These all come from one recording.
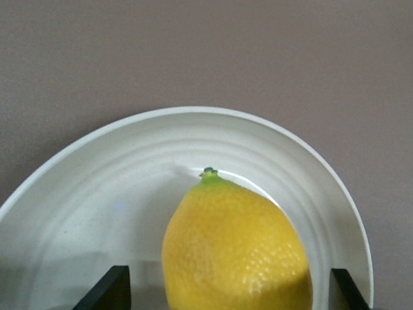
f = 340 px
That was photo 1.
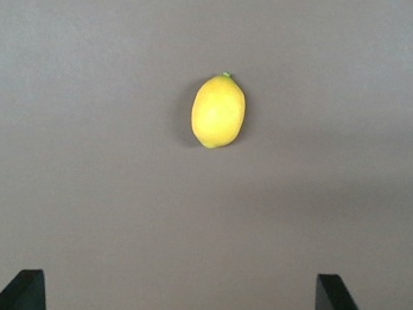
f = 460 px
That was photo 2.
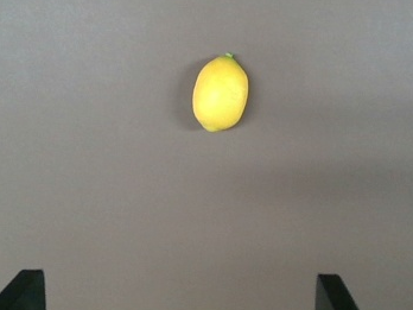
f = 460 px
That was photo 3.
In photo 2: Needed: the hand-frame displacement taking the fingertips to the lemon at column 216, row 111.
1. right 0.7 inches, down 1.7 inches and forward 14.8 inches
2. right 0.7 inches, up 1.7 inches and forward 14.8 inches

2.

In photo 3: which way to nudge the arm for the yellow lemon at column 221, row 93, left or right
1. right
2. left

1.

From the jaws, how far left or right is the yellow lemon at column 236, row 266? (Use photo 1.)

right 0.2 inches

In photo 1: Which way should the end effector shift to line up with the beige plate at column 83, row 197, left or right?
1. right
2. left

2.

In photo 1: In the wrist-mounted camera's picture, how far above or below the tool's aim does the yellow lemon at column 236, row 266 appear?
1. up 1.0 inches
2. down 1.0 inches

1.

